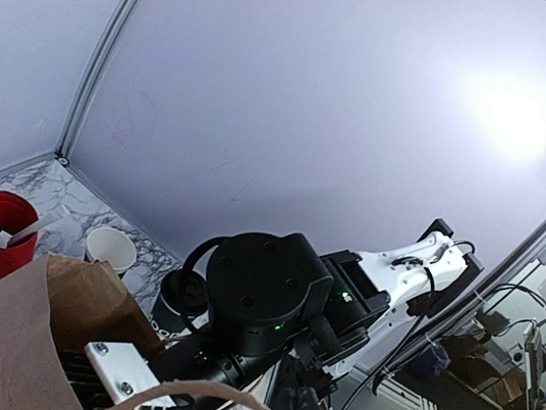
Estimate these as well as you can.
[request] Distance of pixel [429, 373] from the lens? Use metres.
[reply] 2.228 metres
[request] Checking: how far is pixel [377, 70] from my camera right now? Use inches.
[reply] 23.2 inches
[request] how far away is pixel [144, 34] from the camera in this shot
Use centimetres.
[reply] 65.9 centimetres
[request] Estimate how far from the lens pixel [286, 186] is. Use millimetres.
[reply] 705 millimetres
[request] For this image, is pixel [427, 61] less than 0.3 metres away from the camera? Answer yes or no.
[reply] no
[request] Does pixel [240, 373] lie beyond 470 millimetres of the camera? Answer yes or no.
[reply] no
